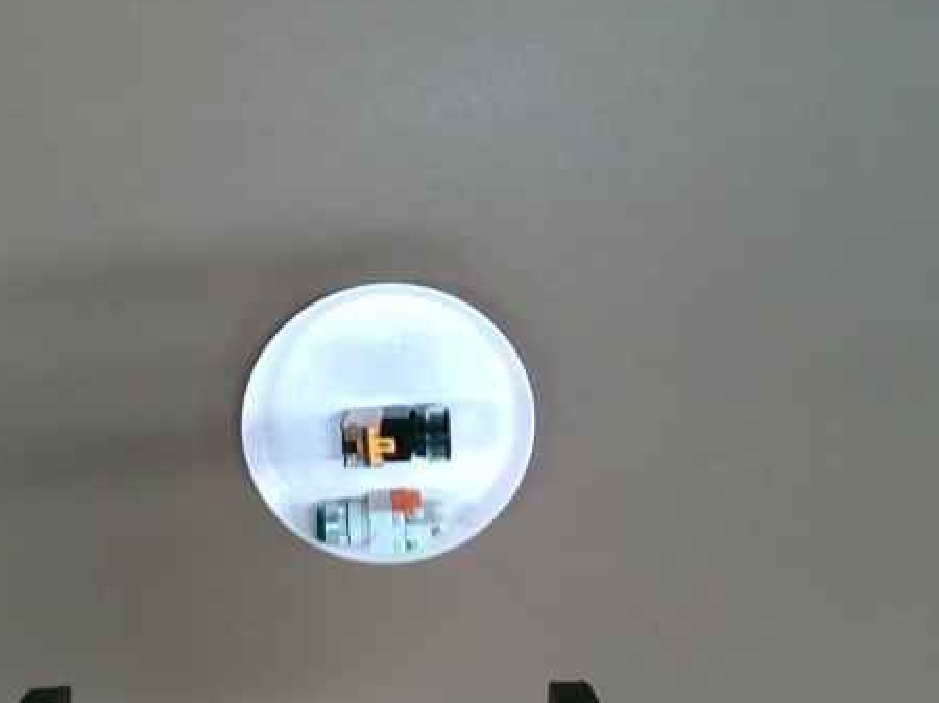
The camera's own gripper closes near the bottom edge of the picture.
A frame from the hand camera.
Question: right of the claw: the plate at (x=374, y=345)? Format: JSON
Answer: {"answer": true}

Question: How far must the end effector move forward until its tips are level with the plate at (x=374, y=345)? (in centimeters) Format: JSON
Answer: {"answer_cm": 35.7}

